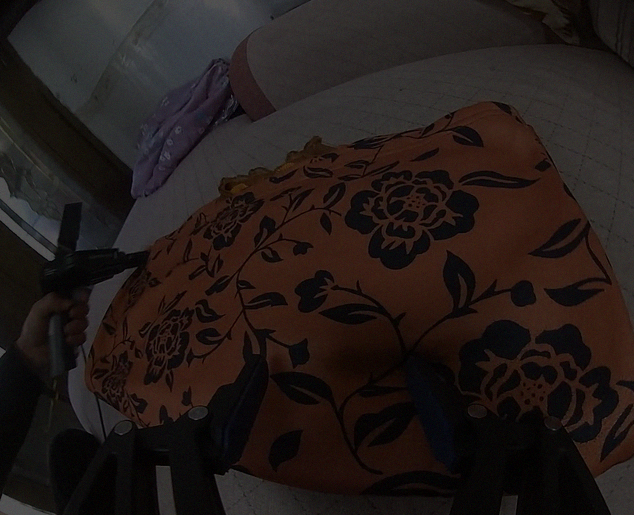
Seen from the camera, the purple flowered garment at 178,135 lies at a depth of 0.520 meters.
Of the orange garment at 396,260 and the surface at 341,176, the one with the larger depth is the surface at 341,176.
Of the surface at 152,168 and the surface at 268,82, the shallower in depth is the surface at 268,82.
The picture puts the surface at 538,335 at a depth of 0.075 meters.
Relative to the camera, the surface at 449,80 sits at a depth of 0.240 meters.
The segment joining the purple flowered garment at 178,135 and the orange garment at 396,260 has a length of 0.601 meters.
